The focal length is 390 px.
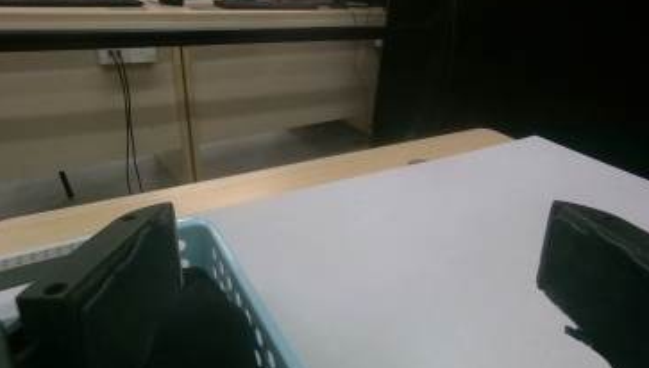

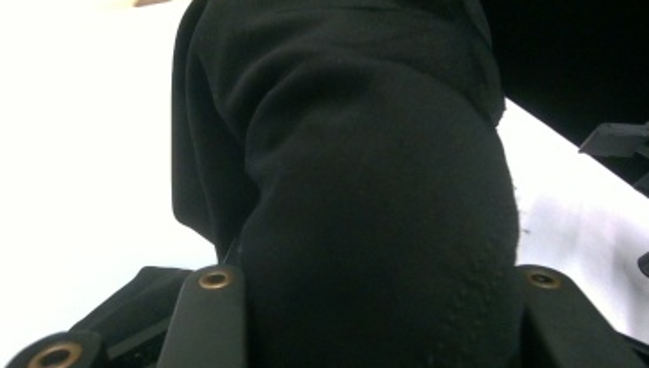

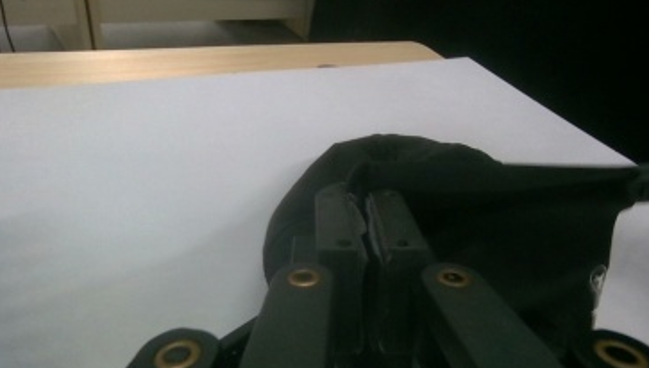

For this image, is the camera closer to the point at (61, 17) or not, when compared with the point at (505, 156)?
No.
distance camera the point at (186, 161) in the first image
Approx. 152.6 cm.
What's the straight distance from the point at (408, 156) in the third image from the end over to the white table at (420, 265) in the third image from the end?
Approx. 29.3 cm.
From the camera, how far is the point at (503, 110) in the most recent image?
Approx. 50.1 cm.
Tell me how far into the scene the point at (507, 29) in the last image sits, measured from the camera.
Approx. 98.1 cm.
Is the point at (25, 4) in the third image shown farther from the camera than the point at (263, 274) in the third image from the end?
Yes.
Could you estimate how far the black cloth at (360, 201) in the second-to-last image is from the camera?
Approx. 6.9 cm.
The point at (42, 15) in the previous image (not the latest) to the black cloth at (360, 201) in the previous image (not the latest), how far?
Approx. 38.3 cm.
